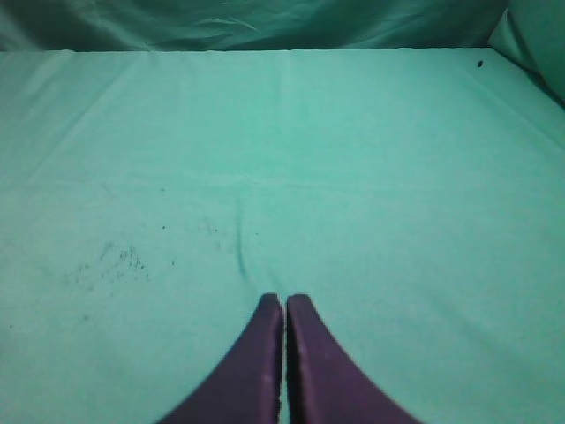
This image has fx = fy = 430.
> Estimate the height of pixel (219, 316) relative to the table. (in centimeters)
Its height is 0.0 centimetres.
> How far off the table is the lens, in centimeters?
The camera is at 23.7 centimetres.
